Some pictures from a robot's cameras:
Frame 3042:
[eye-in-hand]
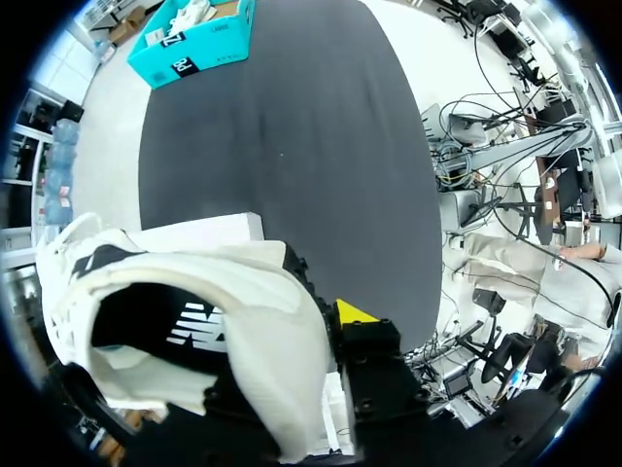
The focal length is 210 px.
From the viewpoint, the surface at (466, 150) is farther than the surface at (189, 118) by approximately 55 centimetres.
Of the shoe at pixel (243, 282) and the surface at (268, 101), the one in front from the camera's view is the shoe at pixel (243, 282).
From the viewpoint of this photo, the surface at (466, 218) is 93 centimetres away.
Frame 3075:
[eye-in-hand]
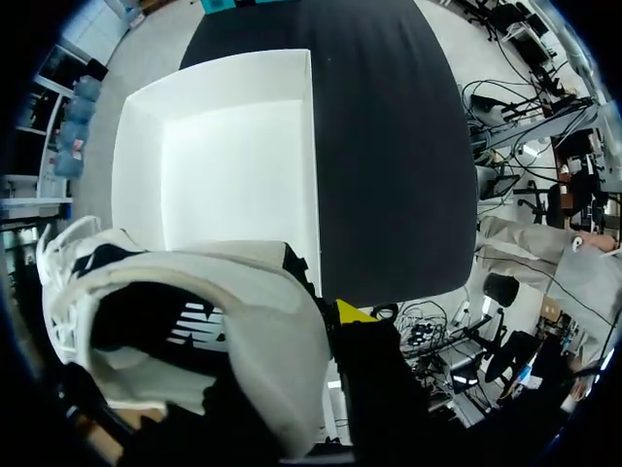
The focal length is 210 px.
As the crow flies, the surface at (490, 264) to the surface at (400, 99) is 150 centimetres.
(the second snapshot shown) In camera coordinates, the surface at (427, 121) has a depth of 36 centimetres.
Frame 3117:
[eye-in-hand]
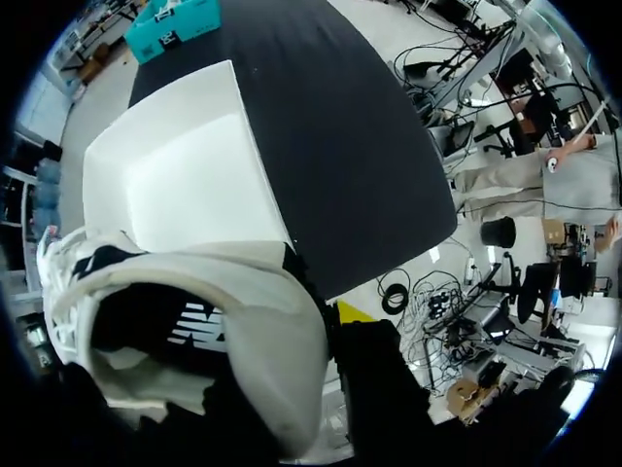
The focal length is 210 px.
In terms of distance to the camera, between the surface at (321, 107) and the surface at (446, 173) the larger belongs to the surface at (446, 173).
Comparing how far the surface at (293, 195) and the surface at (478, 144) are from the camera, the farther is the surface at (478, 144).
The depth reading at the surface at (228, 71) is 22 centimetres.
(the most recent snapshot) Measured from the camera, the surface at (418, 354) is 120 centimetres away.
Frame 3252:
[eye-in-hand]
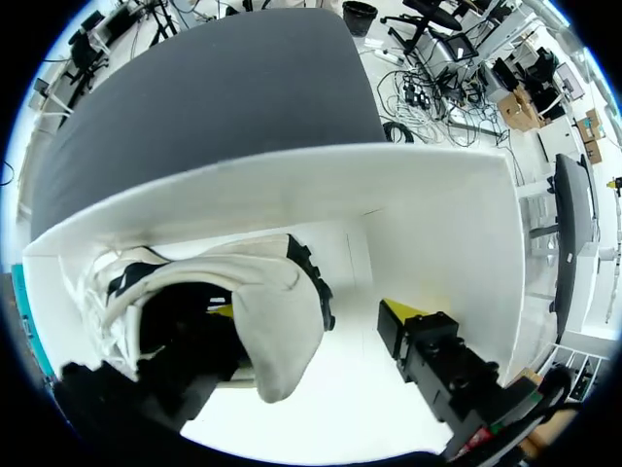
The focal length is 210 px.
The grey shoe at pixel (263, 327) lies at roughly 6 centimetres from the camera.
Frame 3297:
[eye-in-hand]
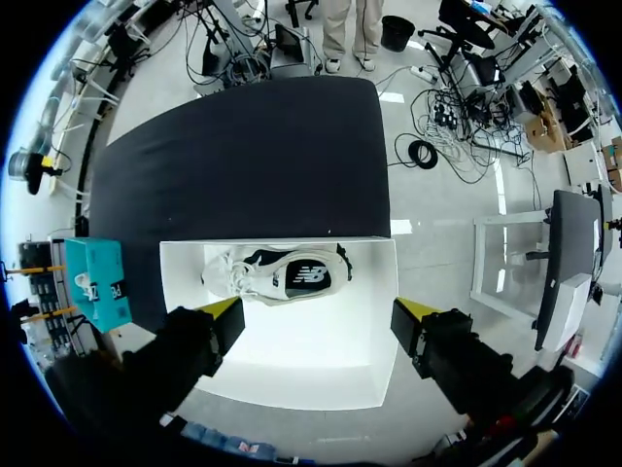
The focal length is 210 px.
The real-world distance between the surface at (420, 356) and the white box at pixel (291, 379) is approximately 40 centimetres.
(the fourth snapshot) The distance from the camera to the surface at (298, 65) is 18 centimetres.
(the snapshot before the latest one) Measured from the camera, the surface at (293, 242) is 16 centimetres away.
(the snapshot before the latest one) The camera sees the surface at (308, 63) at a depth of 19 centimetres.
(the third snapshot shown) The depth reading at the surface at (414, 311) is 121 centimetres.
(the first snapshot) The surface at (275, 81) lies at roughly 37 centimetres from the camera.
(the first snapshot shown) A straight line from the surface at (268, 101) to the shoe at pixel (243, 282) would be 42 centimetres long.
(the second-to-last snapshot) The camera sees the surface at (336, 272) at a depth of 17 centimetres.
